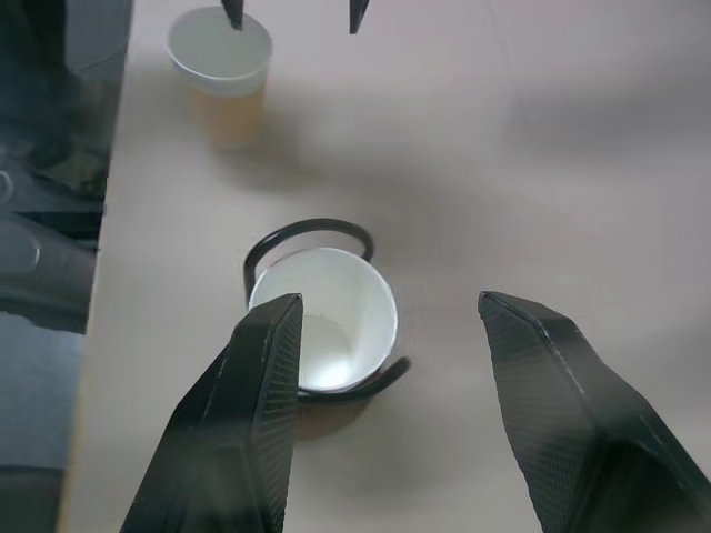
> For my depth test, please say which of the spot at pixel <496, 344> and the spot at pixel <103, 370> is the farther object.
It's the spot at pixel <103, 370>.
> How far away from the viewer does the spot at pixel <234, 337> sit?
It's about 3.1 in away.
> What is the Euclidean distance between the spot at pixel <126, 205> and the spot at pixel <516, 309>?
~12.7 in
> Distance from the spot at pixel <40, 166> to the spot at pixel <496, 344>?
Around 43.6 in.
